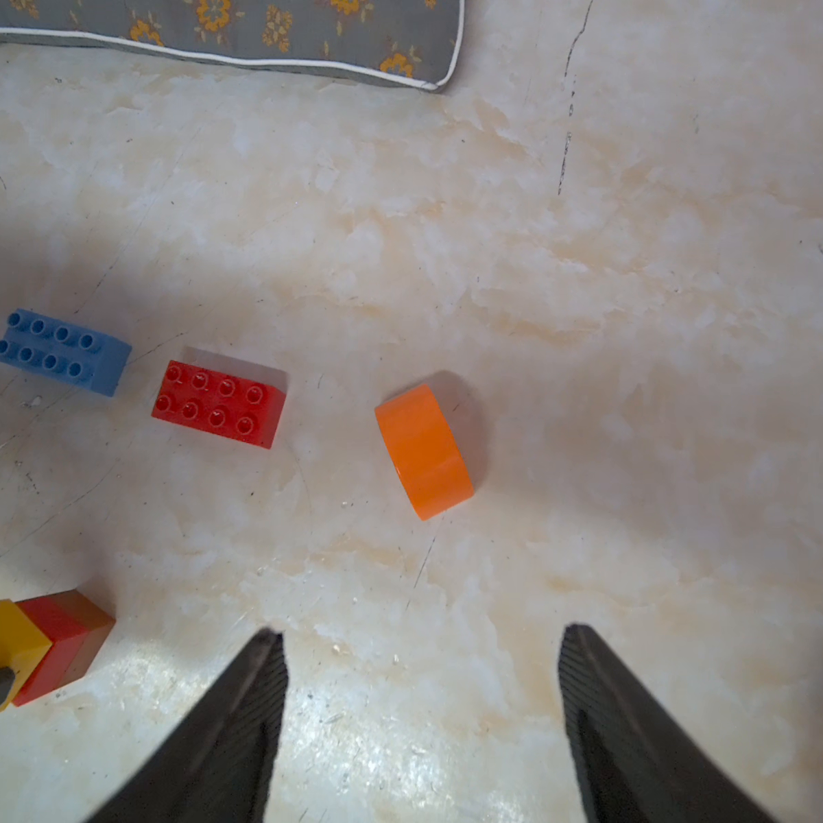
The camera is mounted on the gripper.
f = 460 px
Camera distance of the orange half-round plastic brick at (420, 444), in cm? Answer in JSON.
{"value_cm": 22.9}
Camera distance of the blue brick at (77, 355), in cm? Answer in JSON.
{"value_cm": 26.8}
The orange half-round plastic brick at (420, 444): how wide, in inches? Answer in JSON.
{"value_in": 1.2}
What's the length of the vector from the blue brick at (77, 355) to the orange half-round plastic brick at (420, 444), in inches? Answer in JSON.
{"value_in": 8.2}
